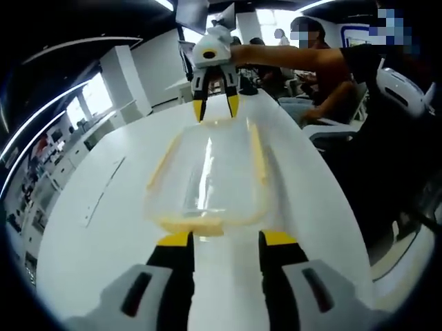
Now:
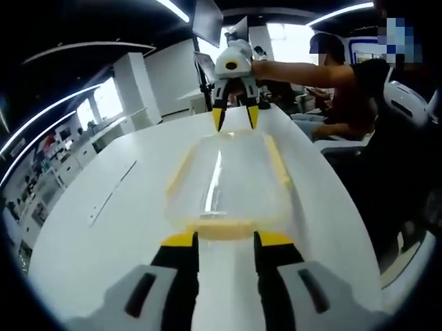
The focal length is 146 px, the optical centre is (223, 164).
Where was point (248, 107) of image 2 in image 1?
[228, 97]
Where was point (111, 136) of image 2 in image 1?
[102, 132]
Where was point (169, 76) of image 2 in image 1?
[157, 66]
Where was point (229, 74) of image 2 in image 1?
[208, 62]
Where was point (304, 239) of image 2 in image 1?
[291, 232]
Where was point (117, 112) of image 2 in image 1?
[106, 107]
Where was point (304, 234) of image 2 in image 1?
[291, 226]
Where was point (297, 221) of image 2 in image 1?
[283, 213]
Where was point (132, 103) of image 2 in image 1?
[121, 97]
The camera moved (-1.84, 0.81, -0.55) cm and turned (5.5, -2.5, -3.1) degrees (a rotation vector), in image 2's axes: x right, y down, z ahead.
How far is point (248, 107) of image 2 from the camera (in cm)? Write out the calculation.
Same point in image 1: (228, 97)
Lens distortion: too large to triangulate
Depth ≈ 27.2 cm
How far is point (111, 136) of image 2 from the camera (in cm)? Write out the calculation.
Same point in image 1: (102, 132)
Lens distortion: too large to triangulate
Depth ≈ 234.5 cm
